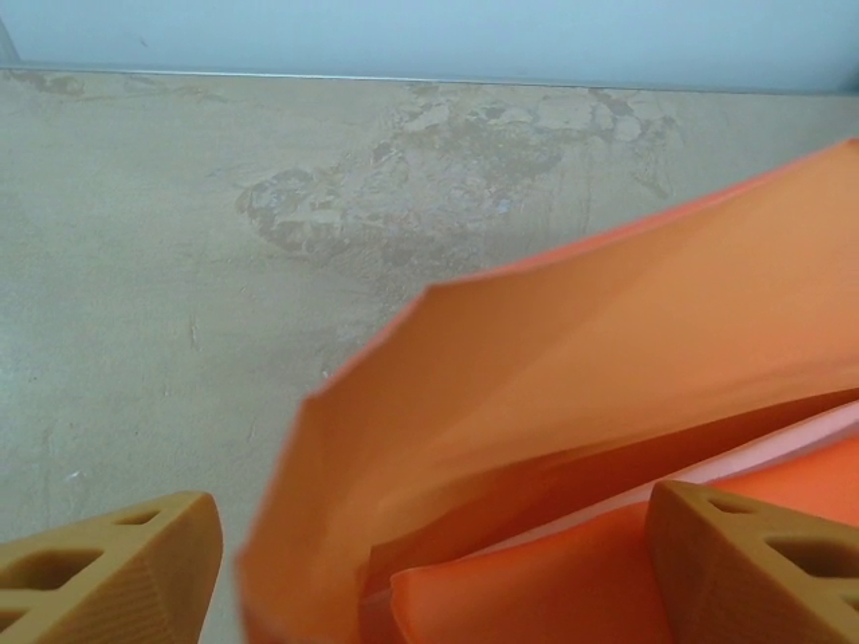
* **the gift box seen at [779, 450] relative offset (hand frame) (cm; count right and down and forward as positive):** 7.2, -0.1, 1.5
